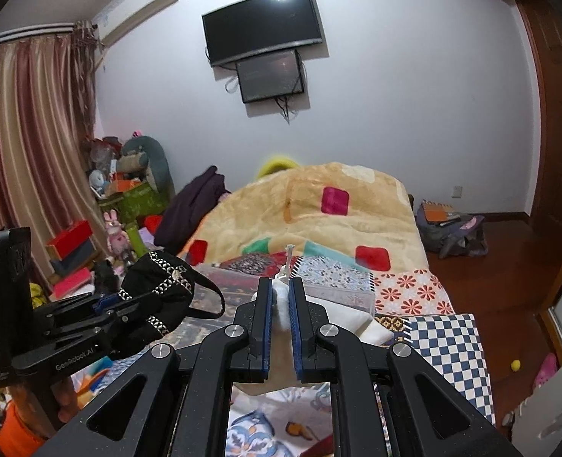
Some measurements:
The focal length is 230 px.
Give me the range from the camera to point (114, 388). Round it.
Along the camera's viewing axis, point (114, 388) is 4 centimeters out.
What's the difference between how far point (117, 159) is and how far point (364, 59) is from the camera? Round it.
The range offset of point (117, 159) beyond point (364, 59) is 49 centimeters.
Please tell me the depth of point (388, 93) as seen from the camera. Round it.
In this image, the depth of point (388, 93) is roughly 116 centimeters.
